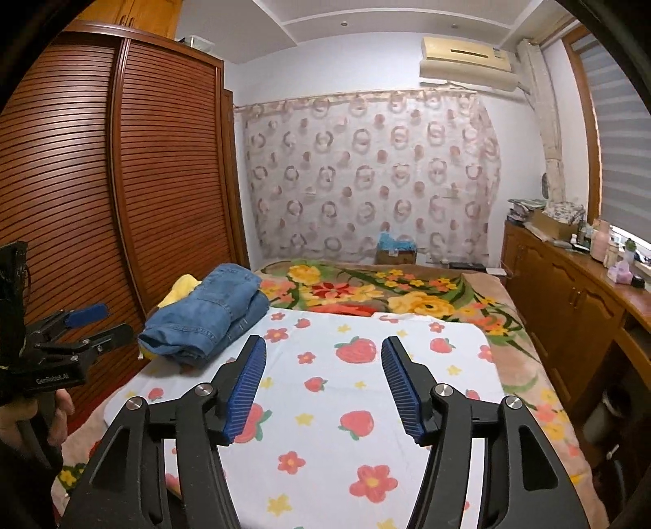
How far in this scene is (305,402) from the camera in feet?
1.32

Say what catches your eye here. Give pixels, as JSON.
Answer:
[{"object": "white strawberry-print cloth", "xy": [346, 406]}]

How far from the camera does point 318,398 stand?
412 mm
